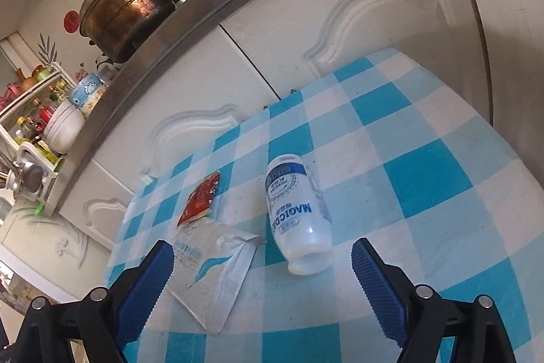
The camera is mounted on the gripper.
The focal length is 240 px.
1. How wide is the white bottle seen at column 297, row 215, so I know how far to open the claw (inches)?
1.5 inches
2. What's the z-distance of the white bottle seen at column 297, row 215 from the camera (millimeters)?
150 millimeters
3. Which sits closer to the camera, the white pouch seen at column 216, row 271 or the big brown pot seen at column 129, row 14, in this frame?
the white pouch
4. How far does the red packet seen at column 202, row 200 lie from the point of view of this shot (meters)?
0.268 meters
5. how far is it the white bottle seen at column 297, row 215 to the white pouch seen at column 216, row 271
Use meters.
0.088 meters
